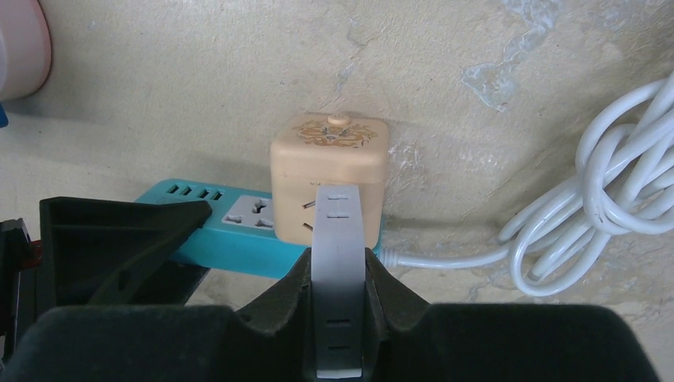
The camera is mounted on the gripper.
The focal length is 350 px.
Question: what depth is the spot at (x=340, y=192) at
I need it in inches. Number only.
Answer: 6

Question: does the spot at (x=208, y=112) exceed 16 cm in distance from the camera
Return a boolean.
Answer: true

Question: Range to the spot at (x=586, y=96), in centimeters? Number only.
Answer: 18

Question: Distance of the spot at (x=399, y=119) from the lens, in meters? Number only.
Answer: 0.20

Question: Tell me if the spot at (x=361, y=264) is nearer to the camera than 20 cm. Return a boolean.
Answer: true

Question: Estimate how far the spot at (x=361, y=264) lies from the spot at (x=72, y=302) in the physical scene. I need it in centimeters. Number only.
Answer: 11

